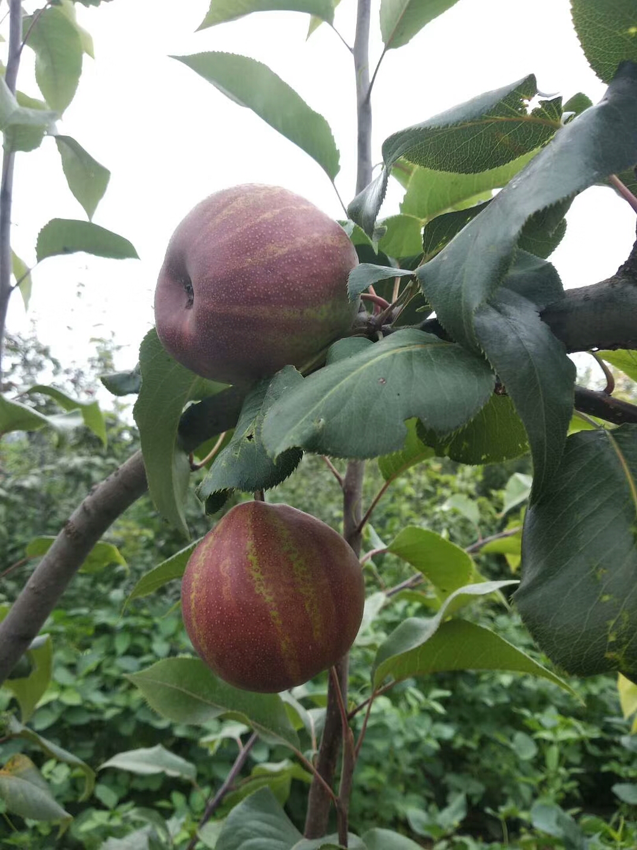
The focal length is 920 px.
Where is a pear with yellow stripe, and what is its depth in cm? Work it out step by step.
Position in the image: (253, 284)
Edge pixels: (166, 350), (336, 223)
Size in pixels = sqrt((336 - 166)^2 + (350 - 223)^2) = 212 px
Real size: about 7.5 cm
Distance from the camera = focal length * real size / size in pixels = 920 * 7.5 / 212 = 32.5 cm
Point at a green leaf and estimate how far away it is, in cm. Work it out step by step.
Position in the image: (382, 395)
Edge pixels: (263, 432), (486, 366)
Size in pixels = sqrt((486 - 263)^2 + (432 - 366)^2) = 233 px
Real size: about 6.7 cm
Distance from the camera = focal length * real size / size in pixels = 920 * 6.7 / 233 = 26.5 cm
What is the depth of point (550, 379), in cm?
26.8
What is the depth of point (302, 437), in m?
0.257
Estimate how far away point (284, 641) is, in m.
0.321
